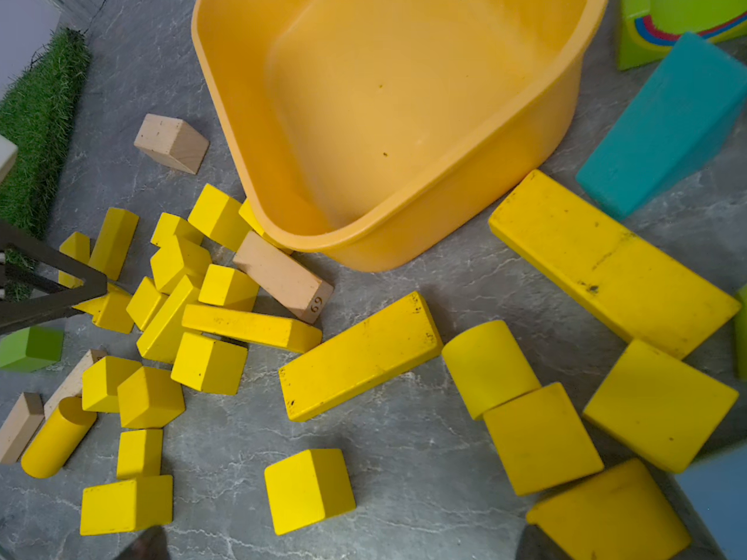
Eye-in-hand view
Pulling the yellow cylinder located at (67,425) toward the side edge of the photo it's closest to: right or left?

left

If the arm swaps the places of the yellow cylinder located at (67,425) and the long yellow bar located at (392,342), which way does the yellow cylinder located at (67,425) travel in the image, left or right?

right

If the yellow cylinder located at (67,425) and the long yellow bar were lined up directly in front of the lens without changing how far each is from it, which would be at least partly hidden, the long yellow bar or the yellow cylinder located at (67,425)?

the yellow cylinder

